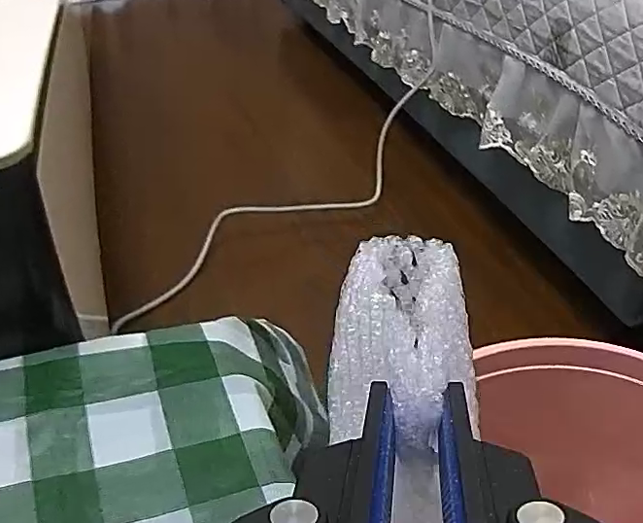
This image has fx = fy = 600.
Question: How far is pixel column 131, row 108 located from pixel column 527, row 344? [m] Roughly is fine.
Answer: 1.06

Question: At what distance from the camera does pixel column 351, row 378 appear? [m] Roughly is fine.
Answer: 0.13

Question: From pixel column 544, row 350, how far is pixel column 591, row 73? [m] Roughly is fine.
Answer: 0.40

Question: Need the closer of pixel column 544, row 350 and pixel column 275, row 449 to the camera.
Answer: pixel column 275, row 449

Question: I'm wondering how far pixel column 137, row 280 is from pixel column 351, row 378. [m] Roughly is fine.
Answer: 0.68

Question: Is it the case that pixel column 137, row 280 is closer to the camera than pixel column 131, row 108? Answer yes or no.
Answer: Yes.

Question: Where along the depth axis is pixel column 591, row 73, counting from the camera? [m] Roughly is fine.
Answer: 0.58

